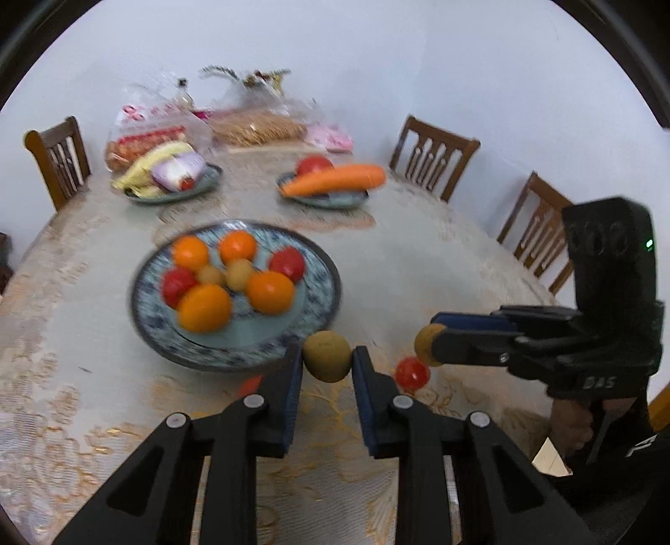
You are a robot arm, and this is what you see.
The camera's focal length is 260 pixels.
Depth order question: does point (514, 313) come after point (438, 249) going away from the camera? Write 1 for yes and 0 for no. 0
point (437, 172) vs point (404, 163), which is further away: point (404, 163)
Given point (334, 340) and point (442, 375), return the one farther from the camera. point (442, 375)
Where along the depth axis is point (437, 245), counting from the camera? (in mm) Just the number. 343
